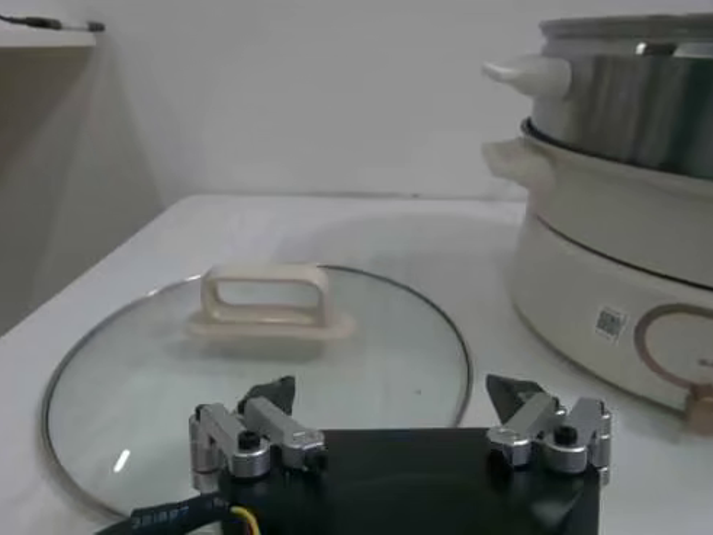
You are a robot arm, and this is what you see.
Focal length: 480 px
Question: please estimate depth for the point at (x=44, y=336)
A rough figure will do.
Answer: Looks like 37 cm.

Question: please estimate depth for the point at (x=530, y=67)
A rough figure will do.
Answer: Looks like 30 cm.

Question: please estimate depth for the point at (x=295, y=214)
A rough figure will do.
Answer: Looks like 62 cm.

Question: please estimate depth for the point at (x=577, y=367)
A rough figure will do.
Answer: Looks like 34 cm.

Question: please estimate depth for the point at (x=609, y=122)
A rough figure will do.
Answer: Looks like 26 cm.

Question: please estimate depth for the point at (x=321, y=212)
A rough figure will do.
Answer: Looks like 62 cm.

